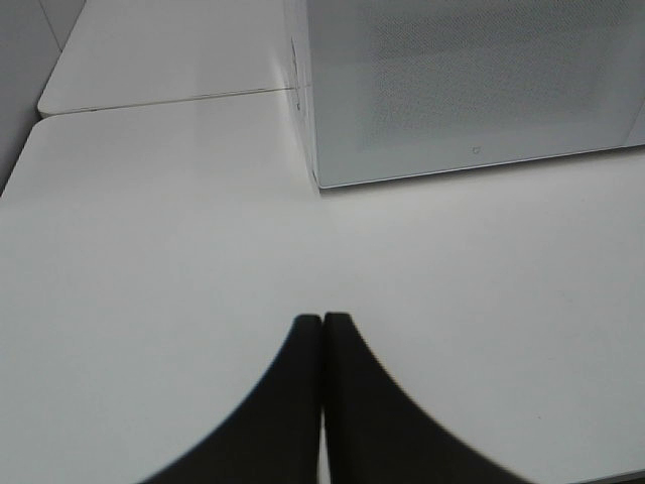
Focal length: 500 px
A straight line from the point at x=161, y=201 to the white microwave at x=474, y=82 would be 34.5 cm long.
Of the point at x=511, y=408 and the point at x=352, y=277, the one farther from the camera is the point at x=352, y=277.
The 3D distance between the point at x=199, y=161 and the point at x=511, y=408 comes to 42.0 cm.
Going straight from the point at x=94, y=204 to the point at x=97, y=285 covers 12.1 cm.
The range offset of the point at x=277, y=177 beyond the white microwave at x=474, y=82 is 10.7 cm.
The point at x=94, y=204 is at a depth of 55.0 cm.
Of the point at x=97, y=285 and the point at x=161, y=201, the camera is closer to the point at x=97, y=285.
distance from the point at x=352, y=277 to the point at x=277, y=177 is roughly 16.7 cm
